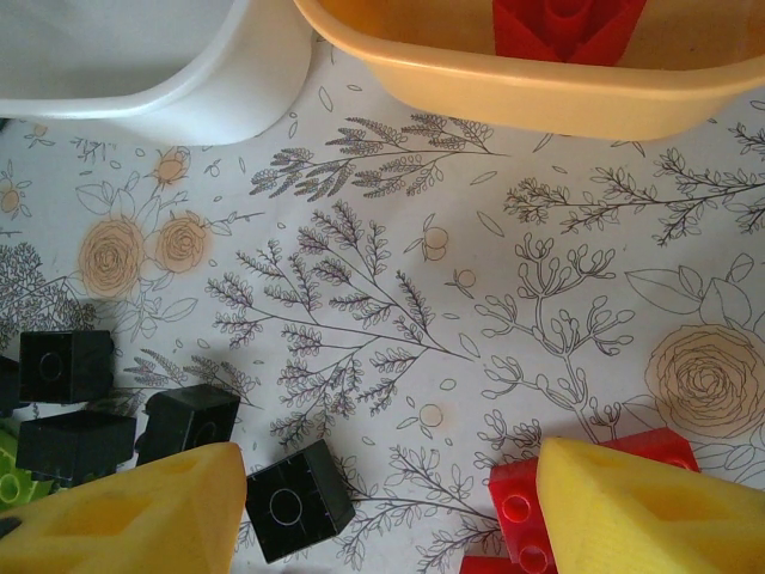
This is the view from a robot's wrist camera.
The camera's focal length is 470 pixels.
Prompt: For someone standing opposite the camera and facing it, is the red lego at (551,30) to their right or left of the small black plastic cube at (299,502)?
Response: left

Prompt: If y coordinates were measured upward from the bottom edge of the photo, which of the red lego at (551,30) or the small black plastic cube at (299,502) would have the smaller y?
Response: the small black plastic cube

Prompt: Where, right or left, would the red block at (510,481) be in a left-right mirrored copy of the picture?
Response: left

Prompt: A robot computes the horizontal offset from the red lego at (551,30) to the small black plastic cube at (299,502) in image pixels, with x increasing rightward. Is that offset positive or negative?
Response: negative

